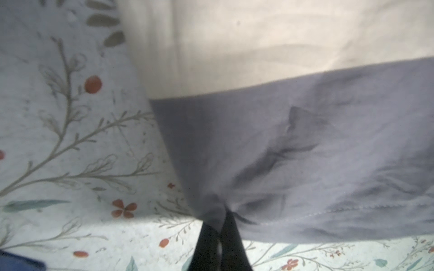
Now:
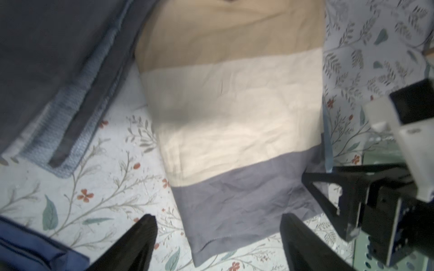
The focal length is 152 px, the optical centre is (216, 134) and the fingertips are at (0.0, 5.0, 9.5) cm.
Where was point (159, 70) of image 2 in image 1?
out of view
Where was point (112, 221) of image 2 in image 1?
[69, 206]
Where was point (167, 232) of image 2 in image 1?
[182, 223]
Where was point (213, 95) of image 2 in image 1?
out of view
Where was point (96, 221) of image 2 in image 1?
[32, 205]
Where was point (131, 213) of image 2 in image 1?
[104, 190]
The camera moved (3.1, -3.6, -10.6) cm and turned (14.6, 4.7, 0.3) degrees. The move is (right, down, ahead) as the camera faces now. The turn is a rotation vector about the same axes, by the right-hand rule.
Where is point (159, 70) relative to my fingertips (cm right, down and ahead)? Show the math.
In image 1: out of view, so can't triangulate
Depth by eye ≈ 14.5 cm
Right of the camera ≈ -5.5 cm
Down from the camera ≈ -5.7 cm
Offset = (right, down, depth) − fingertips = (-5.5, -5.7, 14.5) − (0.0, 5.0, 9.5) = (-5.5, -10.7, 5.0) cm
Would closing now pinch that exact spot? no
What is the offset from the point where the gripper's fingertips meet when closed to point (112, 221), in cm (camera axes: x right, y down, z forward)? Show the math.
In image 1: (69, 206)
Lens distortion: small
Without the rotation = (69, 206) rotated by (-14.6, -4.7, -0.3) degrees = (10, 274)
Parallax in x = 10 − 112 = -102 px
Pixels from centre = 10 − 216 = -206 px
Depth = (focal length × move right − pixels from centre × move ahead) ÷ parallax = (152 × 3.1 − (-206) × (-10.6)) ÷ (-102) = (471.2 − 2183.6) ÷ (-102) = -1712.4 ÷ (-102) = 16.8 cm
Right of the camera ≈ -11.5 cm
Down from the camera ≈ 9.0 cm
Offset = (right, down, depth) − fingertips = (-11.5, 9.0, 16.8) − (0.0, 5.0, 9.5) = (-11.5, 4.0, 7.3) cm
Would closing now pinch that exact spot? no
